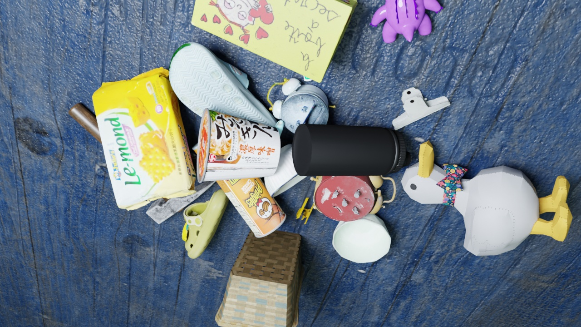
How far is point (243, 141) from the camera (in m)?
0.642
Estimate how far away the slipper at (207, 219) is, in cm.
89.6
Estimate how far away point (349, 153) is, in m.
0.670
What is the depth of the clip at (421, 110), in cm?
71.7
